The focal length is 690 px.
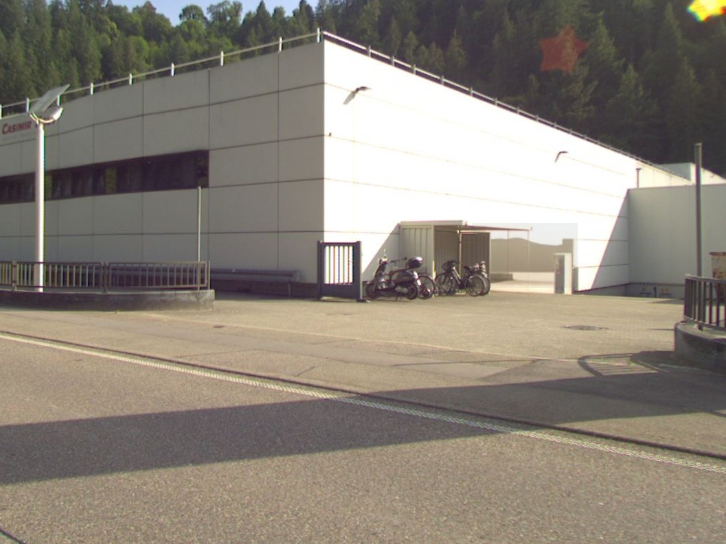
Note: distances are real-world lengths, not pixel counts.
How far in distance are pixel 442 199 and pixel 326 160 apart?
274 inches

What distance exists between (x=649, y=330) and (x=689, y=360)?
3949 mm

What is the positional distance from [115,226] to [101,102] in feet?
15.1

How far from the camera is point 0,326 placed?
10.4 metres

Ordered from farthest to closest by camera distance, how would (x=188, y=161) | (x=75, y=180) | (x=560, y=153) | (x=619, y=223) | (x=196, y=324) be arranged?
(x=619, y=223) → (x=560, y=153) → (x=75, y=180) → (x=188, y=161) → (x=196, y=324)

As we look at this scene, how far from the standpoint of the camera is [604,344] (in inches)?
385

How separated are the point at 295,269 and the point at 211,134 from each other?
549 cm

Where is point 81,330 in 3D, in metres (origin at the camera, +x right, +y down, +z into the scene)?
(-4.33, 0.89, 10.17)

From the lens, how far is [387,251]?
22.0 m

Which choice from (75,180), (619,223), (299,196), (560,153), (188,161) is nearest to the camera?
(299,196)

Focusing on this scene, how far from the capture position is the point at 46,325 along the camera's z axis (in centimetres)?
1061

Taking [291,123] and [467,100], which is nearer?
[291,123]

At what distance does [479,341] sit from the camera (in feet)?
32.8

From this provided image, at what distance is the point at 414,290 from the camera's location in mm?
19268

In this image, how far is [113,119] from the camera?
23.9 metres

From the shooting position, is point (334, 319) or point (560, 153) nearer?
point (334, 319)

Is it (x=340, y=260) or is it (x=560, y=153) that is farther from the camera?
(x=560, y=153)

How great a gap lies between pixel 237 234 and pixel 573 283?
22632mm

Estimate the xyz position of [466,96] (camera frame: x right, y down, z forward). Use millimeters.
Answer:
(3960, -6611, 26842)

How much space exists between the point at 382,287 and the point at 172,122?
9.11 m

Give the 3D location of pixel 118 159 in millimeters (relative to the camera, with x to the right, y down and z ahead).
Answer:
(-8847, -3961, 23778)

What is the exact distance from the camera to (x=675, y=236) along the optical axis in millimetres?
44877

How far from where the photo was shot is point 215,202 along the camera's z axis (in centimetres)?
2159
